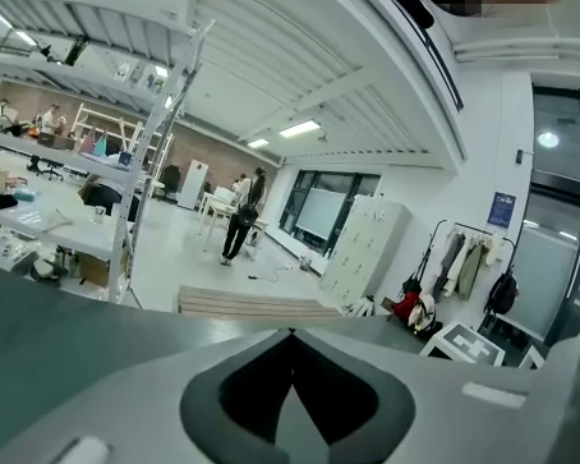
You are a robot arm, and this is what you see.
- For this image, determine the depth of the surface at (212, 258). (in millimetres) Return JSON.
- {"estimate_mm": 2956}
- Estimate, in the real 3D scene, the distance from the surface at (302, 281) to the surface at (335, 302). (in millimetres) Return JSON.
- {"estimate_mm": 726}
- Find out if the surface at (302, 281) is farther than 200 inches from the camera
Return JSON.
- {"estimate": false}
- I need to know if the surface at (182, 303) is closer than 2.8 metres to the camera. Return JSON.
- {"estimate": true}
